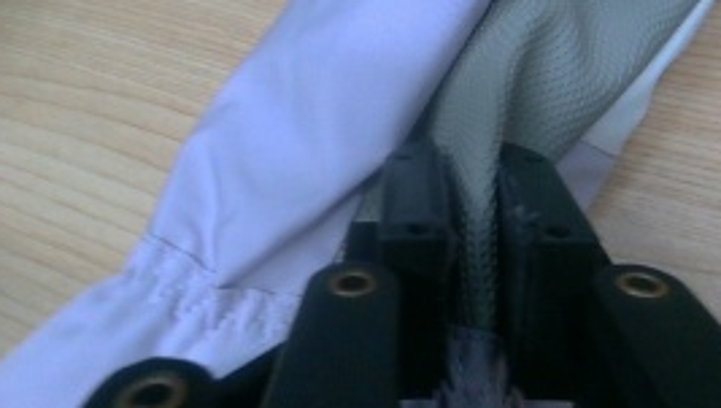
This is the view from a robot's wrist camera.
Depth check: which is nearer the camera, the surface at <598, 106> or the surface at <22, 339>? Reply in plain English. The nearer to the camera, of the surface at <598, 106> and the surface at <22, 339>, is the surface at <598, 106>.
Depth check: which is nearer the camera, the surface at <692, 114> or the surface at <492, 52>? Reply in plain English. The nearer to the camera, of the surface at <692, 114> and the surface at <492, 52>, is the surface at <492, 52>.
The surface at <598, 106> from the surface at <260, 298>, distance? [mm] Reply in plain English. The Euclidean distance from the surface at <598, 106> to the surface at <260, 298> measures 80 mm.
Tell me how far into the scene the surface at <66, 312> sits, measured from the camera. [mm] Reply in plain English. The distance between the lens and the surface at <66, 312> is 146 mm.
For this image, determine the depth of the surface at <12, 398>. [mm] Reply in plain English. The surface at <12, 398> is at a depth of 133 mm.
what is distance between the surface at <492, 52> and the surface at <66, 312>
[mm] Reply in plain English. The actual distance between the surface at <492, 52> and the surface at <66, 312> is close to 116 mm.
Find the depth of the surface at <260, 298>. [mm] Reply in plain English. The camera is separated from the surface at <260, 298> by 130 mm.
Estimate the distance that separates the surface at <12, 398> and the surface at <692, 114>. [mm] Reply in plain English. The surface at <12, 398> and the surface at <692, 114> are 166 mm apart.
